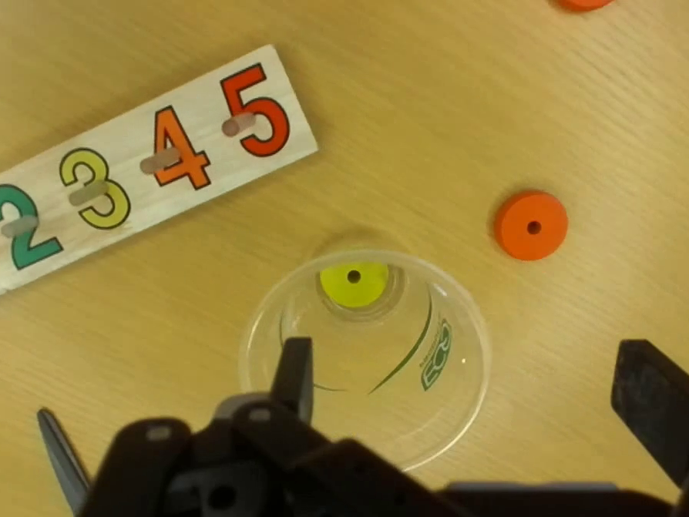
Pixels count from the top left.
Input: Would the orange disc @ (532, 222) mostly fit inside a crop of the image's left half?
Output: No
Input: In a horizontally flipped copy of this photo, is the yellow disc @ (354, 282) to the left or right of the orange disc @ (532, 222)?
Output: Right
